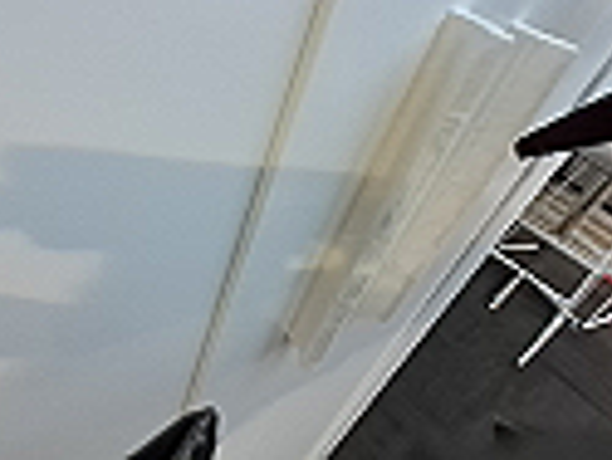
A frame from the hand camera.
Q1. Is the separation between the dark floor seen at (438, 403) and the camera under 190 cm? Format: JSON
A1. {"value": true}

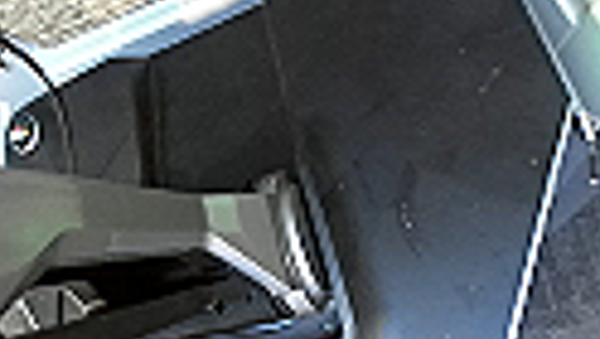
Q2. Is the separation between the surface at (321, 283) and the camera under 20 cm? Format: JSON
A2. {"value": false}

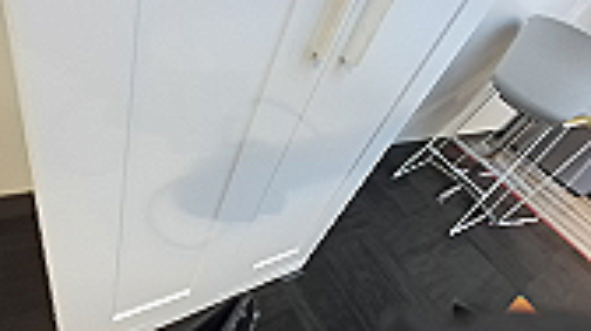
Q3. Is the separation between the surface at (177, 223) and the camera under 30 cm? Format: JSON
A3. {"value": false}

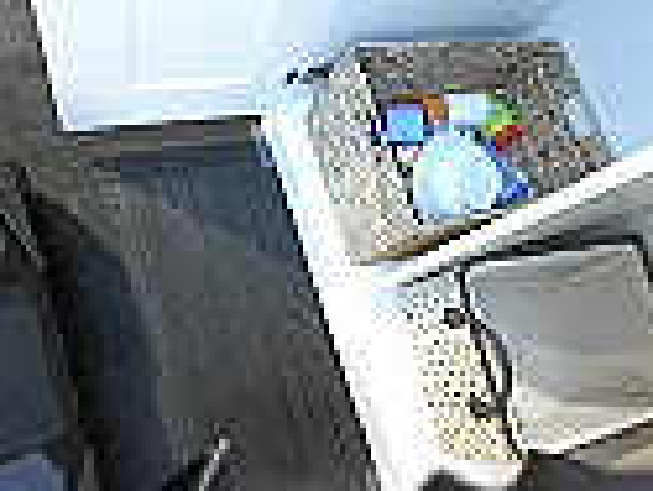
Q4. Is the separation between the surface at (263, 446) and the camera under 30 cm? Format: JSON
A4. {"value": false}

